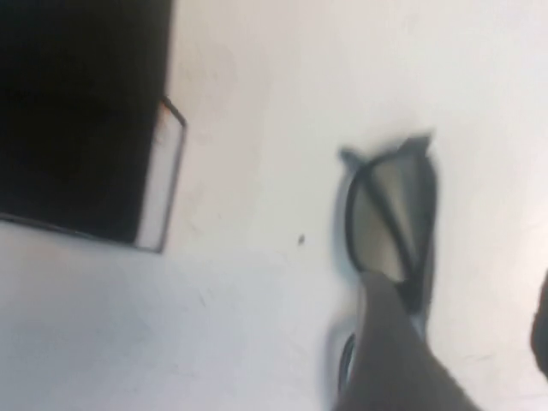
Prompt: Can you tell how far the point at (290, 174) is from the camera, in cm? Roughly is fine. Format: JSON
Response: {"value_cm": 27}

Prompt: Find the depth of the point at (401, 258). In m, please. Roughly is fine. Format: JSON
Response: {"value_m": 0.26}

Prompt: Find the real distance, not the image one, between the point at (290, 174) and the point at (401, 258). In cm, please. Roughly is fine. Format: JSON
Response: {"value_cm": 7}

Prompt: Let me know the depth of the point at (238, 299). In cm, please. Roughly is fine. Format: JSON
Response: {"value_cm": 27}

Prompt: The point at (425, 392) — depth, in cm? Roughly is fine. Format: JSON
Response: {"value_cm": 7}

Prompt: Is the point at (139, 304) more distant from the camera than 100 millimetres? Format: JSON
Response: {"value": true}

